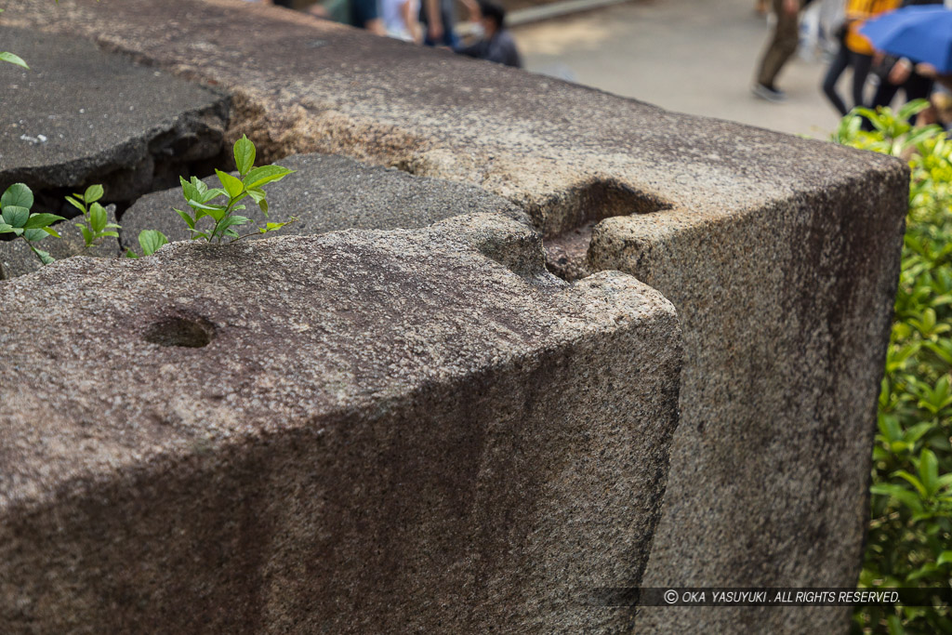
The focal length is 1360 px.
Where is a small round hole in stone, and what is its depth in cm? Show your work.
Location: (181, 332)
Opposite edges: (146, 332), (214, 332)
Apparent size = 214 - 146 = 68 px
Physical size ≈ 7.0 cm
Distance from the camera = focal length * physical size / apparent size = 1360 * 7.0 / 68 = 140.0 cm
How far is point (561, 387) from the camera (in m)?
1.46
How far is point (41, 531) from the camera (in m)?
1.21
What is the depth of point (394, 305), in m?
1.46
